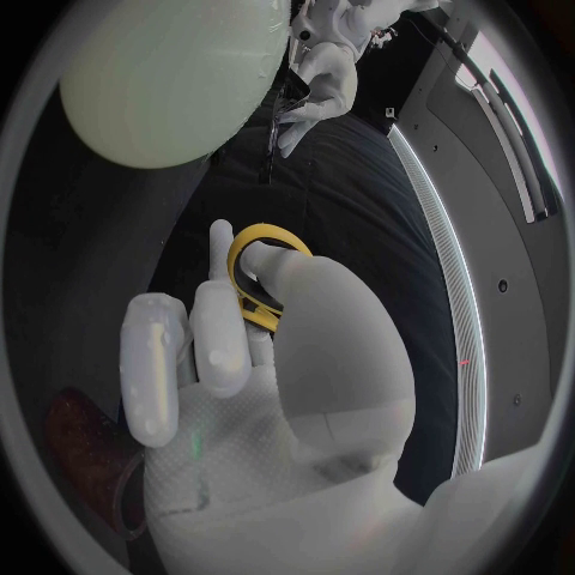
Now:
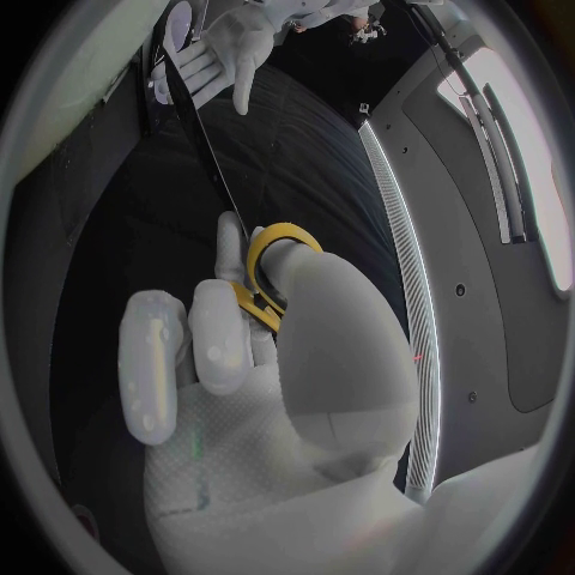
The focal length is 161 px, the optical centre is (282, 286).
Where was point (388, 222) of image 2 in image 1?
[427, 223]
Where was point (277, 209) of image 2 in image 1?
[320, 222]
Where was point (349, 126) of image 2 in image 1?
[378, 133]
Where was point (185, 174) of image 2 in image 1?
[236, 196]
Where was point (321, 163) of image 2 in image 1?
[356, 175]
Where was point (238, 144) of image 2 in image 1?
[280, 166]
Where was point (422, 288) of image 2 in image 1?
[465, 288]
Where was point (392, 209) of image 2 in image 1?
[429, 210]
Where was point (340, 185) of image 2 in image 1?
[376, 193]
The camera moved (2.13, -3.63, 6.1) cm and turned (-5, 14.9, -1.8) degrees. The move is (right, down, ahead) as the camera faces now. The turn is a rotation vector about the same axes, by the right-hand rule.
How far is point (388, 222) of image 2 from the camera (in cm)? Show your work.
Same point in image 1: (427, 223)
Lens distortion: too large to triangulate
Depth by eye ≈ 138.2 cm
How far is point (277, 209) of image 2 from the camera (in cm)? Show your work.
Same point in image 1: (320, 222)
Lens distortion: too large to triangulate
Depth by eye ≈ 69.1 cm
